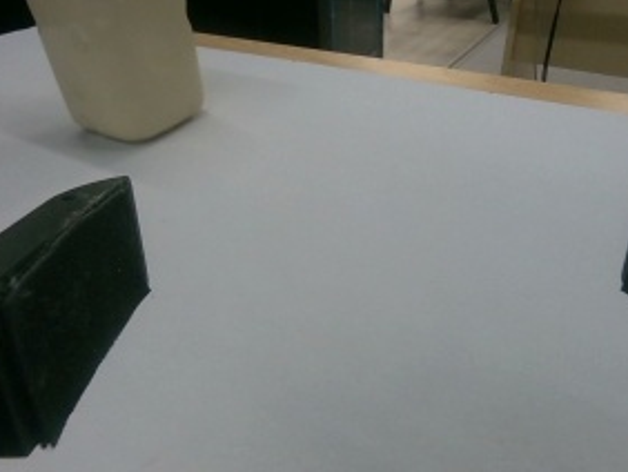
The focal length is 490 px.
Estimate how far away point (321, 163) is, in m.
0.320
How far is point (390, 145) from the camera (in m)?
0.339
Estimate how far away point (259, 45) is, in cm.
60.3
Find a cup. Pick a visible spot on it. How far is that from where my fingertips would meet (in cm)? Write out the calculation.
Where the fingertips would meet: at (387, 232), depth ≈ 11.2 cm
Cup: at (108, 5), depth ≈ 29.2 cm
Ahead = object depth − fingertip depth = 29.2 − 11.2 = 18.0 cm
Right of the fingertips ≈ -15.5 cm
Down from the fingertips ≈ -12.8 cm
Total distance = √(ahead² + right² + down²) = √(18.0² + (-15.5)² + (-12.8)²) = 27.0 cm
